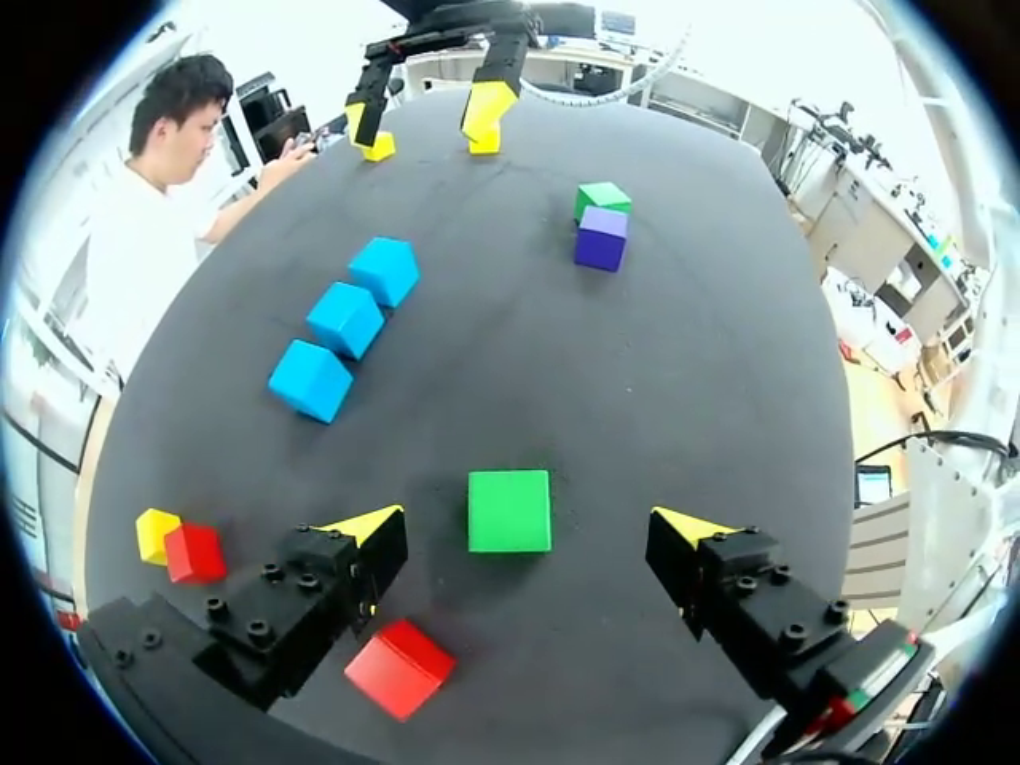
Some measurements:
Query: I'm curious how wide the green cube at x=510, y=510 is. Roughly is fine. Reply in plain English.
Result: The true width of the green cube at x=510, y=510 is 30 millimeters.
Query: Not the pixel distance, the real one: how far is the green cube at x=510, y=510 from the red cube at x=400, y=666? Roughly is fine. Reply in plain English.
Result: The real-world distance between the green cube at x=510, y=510 and the red cube at x=400, y=666 is approximately 78 millimeters.
